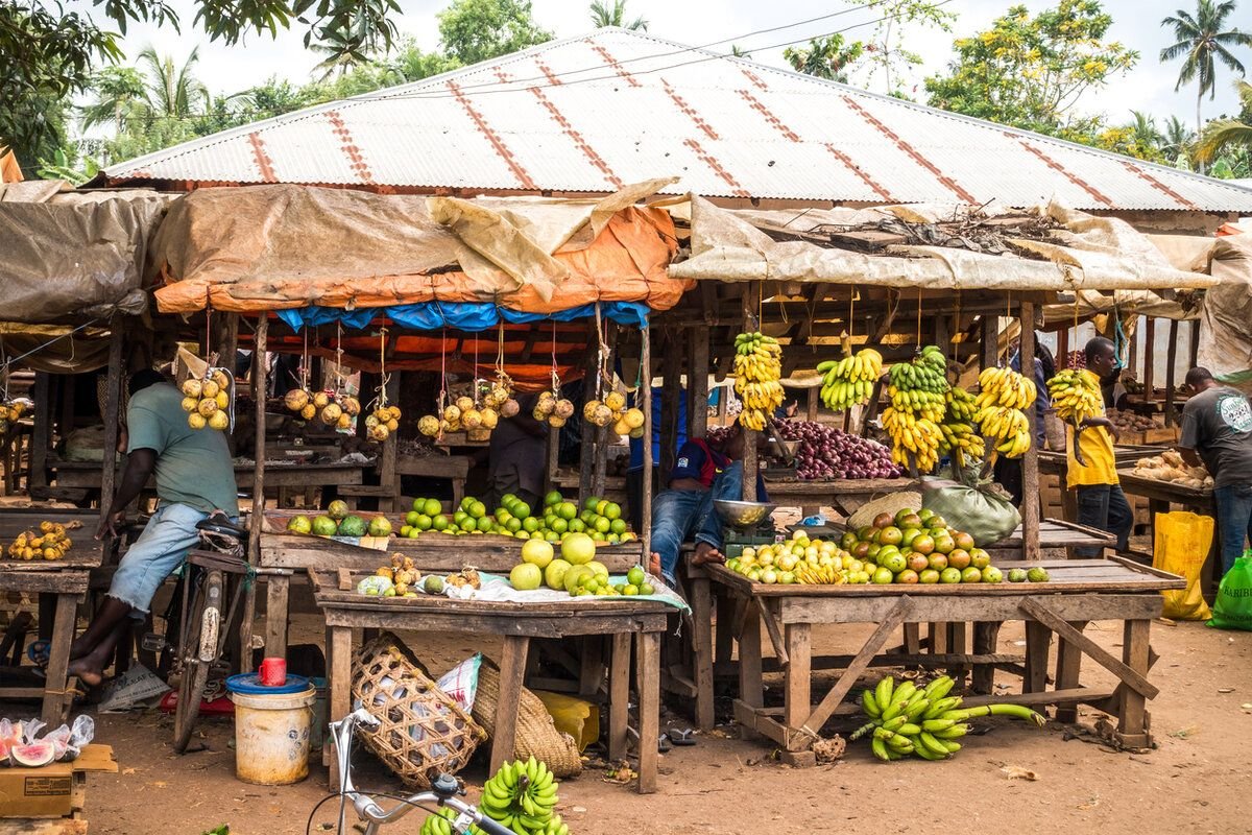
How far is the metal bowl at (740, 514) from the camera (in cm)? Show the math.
Endpoints: (714, 506), (773, 508)
Actual size ≈ 33.8 cm
Apparent size = sqrt((773 - 714)^2 + (508 - 506)^2) = 59 px
Focal length ≈ 1240 px
Distance = focal length * actual size / apparent size = 1240 * 33.8 / 59 = 710.4 cm
